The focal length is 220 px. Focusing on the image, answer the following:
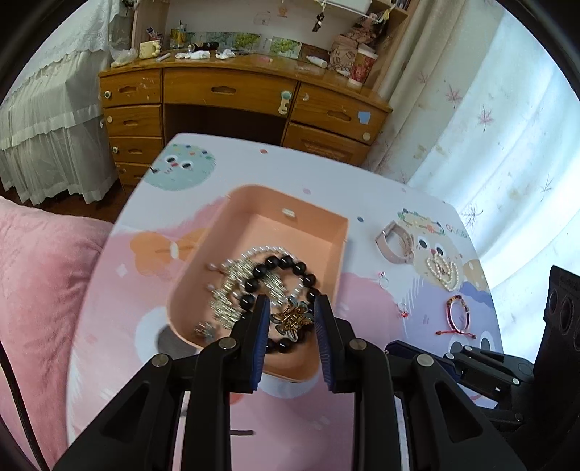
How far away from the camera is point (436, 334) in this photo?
23.8 cm

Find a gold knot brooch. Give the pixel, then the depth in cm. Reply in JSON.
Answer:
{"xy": [292, 321], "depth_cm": 19.5}

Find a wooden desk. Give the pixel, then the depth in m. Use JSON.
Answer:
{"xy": [232, 90], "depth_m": 0.607}

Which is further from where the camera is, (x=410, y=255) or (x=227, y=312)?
(x=410, y=255)

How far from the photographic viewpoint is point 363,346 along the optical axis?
2.96 inches

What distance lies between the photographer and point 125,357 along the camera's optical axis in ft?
0.478

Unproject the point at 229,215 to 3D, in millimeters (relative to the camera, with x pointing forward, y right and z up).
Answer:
(227, -62, 32)

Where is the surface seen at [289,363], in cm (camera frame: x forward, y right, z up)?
(18.4, 0.1, -10.7)

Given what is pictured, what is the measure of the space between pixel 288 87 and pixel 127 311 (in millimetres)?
740

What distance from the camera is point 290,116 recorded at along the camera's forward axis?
0.691 meters

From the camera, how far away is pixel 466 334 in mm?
246

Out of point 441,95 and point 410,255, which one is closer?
point 410,255

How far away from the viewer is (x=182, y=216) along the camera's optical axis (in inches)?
9.76

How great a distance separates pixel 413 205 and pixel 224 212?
1.181ft

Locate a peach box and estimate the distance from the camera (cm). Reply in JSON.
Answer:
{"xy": [337, 254], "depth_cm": 23.0}

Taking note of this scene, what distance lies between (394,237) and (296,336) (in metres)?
0.223

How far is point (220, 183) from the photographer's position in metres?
0.292

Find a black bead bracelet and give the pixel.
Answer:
[286,264]

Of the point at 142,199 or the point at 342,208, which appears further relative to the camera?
the point at 342,208

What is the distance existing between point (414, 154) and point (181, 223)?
0.619 meters

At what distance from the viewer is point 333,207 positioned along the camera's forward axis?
0.319m
